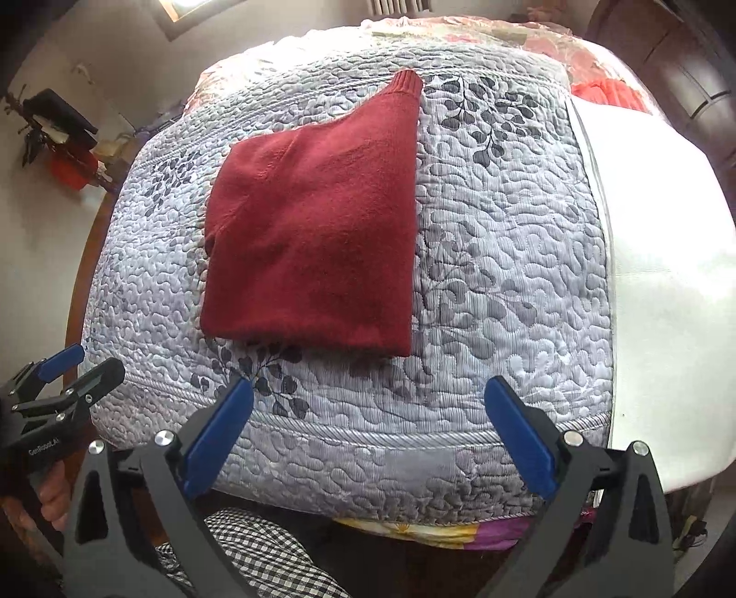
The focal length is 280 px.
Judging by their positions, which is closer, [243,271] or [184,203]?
[243,271]

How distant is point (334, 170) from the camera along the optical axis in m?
0.27

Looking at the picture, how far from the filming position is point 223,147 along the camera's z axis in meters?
0.41

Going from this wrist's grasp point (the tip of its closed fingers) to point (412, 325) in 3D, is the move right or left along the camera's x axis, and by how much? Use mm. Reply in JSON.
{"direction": "right", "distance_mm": 41}

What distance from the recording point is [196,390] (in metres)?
0.32

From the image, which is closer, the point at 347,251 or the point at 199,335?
the point at 347,251

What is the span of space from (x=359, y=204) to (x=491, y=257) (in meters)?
0.15

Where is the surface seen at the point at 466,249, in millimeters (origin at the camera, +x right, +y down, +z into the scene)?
(101, -54, 280)

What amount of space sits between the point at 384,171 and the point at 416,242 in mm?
82

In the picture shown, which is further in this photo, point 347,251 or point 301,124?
point 301,124

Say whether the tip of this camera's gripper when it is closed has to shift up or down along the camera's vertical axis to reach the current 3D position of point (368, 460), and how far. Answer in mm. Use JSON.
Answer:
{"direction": "down", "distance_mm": 121}

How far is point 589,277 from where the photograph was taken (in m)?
0.26

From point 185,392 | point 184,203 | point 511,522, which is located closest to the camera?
point 511,522

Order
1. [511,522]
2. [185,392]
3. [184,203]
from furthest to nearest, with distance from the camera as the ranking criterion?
[184,203]
[185,392]
[511,522]

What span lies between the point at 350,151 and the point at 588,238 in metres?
0.30

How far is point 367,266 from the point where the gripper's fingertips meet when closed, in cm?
13.2

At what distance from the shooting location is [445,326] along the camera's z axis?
0.27 meters

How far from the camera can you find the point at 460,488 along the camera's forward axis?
0.23m

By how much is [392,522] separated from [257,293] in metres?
0.32

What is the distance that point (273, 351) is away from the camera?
298mm

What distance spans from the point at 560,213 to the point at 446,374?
0.770ft

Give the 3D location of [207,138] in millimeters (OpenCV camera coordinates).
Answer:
(-324, -325, 425)

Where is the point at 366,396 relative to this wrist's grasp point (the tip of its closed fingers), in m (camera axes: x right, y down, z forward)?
(-0.004, 0.055, 0.134)

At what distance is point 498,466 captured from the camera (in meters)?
0.22

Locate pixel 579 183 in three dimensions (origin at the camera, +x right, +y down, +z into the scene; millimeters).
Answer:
(276, -155, 270)

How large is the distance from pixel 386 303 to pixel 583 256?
24.8 centimetres

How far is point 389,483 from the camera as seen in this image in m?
0.24
